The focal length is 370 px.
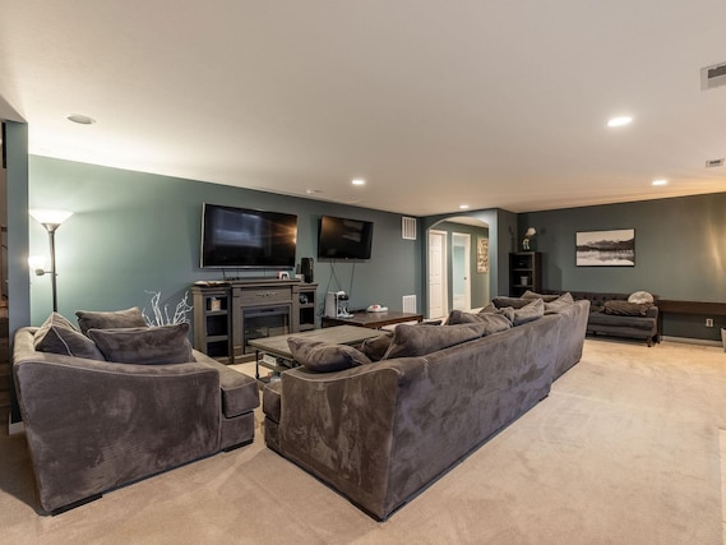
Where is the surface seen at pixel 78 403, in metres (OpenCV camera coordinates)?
(-1.46, 0.68, 1.97)

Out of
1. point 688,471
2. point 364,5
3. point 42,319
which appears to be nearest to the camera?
point 364,5

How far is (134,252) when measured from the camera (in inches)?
176

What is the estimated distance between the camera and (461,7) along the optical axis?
62.2 inches

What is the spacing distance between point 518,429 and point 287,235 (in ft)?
13.4

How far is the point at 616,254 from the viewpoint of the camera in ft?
20.8

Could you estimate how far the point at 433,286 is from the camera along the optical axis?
877 cm

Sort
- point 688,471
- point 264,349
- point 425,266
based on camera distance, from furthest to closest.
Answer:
1. point 425,266
2. point 264,349
3. point 688,471

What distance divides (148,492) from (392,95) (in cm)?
275

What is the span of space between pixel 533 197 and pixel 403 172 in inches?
105

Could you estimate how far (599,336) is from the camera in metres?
6.06

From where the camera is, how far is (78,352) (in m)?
2.13

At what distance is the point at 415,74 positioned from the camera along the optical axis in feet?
7.04

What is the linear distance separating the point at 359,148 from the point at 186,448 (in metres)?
2.74

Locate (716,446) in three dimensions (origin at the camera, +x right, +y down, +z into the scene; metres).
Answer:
(2.40, 1.18, 2.42)

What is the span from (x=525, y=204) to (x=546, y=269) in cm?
150

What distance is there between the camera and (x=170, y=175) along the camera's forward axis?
4660 millimetres

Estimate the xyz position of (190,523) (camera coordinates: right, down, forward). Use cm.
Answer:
(-82, 121, 182)

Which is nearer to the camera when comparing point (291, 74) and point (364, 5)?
point (364, 5)

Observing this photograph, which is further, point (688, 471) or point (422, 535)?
point (688, 471)

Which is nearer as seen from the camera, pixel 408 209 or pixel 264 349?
pixel 264 349

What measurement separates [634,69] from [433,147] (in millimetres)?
1645

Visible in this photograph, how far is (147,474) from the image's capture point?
2216 millimetres
